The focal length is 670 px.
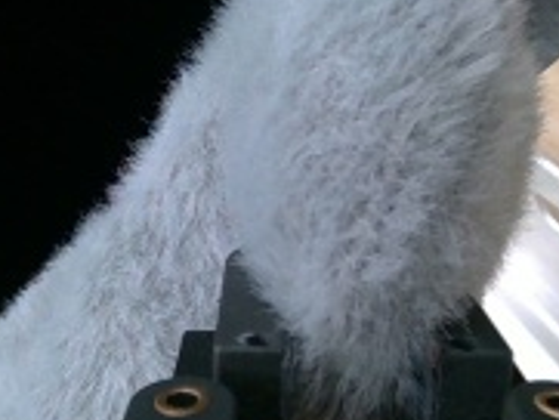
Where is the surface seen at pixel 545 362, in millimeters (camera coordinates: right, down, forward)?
(117, 67, 294)

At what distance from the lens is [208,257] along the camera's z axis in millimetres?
107

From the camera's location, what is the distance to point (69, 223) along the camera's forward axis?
1.004 m

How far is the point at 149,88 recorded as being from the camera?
0.952 m

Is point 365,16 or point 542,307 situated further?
point 542,307

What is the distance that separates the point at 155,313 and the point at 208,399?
0.041 meters

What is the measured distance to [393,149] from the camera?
84 mm

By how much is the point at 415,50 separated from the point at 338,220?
0.075ft

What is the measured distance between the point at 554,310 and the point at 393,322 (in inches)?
9.78

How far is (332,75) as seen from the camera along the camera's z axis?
0.087 m

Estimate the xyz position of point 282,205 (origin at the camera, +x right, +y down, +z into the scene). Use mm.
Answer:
(0, -1, 90)

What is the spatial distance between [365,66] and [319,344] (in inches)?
1.40

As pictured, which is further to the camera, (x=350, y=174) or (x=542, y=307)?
(x=542, y=307)

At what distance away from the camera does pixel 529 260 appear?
320 mm

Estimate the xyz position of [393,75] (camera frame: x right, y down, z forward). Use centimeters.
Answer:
(1.4, -1.7, 8.4)

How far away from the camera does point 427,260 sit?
0.083 m

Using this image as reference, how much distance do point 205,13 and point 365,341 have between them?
0.900 m

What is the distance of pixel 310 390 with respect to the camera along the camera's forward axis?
0.087 m

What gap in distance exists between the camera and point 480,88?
0.082 meters
